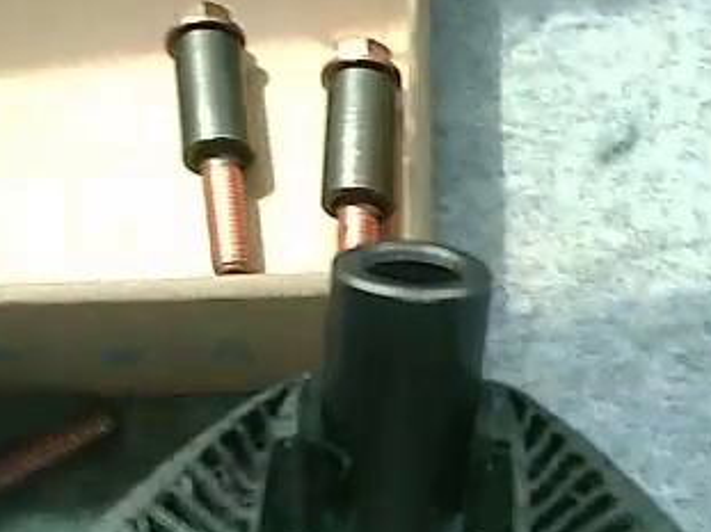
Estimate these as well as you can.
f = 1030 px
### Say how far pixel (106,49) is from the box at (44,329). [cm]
roughly 10.9 cm

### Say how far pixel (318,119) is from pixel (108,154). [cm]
roughly 5.5 cm

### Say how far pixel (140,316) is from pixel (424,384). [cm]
roughly 10.2 cm

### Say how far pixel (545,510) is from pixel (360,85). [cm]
roughly 16.5 cm

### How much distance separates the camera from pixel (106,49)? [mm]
The camera is 291 mm from pixel (106,49).

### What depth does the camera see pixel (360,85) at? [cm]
About 25.1 cm.

